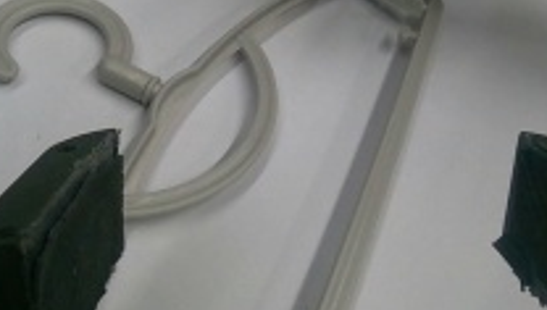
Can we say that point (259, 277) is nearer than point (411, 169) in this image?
Yes

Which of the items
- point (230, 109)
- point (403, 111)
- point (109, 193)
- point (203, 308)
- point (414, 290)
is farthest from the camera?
point (403, 111)

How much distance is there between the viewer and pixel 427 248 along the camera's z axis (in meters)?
0.25

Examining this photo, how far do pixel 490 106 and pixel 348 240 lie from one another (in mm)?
134

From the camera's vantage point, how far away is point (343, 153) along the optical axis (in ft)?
0.89

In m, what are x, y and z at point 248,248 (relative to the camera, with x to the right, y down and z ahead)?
(-0.010, 0.037, 0.228)

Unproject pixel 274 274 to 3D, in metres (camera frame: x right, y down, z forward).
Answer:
(0.000, 0.046, 0.225)

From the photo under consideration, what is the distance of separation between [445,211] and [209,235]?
113mm

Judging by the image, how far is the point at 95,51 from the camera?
266 mm

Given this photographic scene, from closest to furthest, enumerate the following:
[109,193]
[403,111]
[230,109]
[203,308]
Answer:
[109,193] < [203,308] < [230,109] < [403,111]

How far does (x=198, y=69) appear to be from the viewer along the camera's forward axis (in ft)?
0.89

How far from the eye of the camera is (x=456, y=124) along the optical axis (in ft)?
0.99

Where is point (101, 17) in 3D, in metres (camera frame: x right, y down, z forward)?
(-0.084, -0.068, 0.275)

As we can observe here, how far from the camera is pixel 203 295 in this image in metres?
0.21

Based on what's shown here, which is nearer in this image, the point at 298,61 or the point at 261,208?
the point at 261,208

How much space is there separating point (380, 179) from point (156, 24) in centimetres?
13.5

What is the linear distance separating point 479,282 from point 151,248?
0.14 meters

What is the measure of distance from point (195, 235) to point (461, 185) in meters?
0.13

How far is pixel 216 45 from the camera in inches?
11.25

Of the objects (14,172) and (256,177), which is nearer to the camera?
(14,172)

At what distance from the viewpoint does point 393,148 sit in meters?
0.28

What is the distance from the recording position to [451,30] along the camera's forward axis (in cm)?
35.0

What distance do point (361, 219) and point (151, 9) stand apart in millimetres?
151
